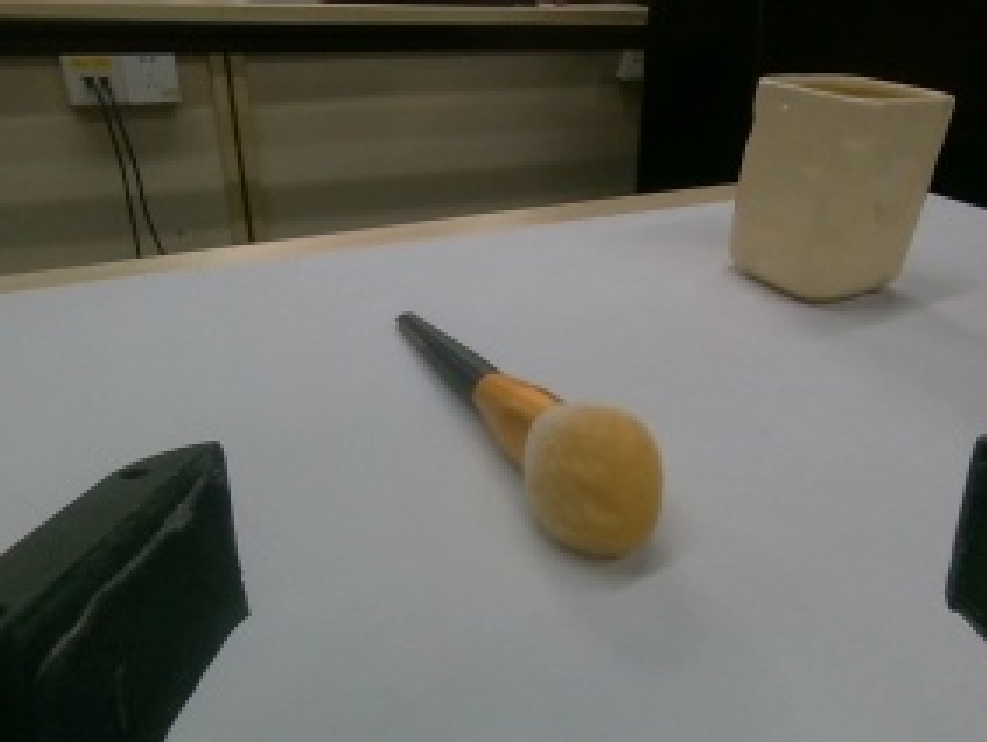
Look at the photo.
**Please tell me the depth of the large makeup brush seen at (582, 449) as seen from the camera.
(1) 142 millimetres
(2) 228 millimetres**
2

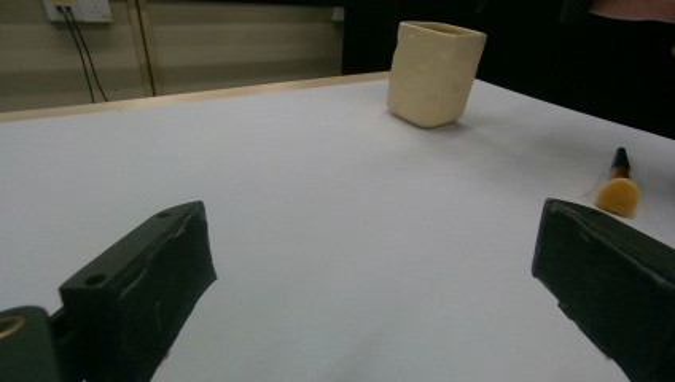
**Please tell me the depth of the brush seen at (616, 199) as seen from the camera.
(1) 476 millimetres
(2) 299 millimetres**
2

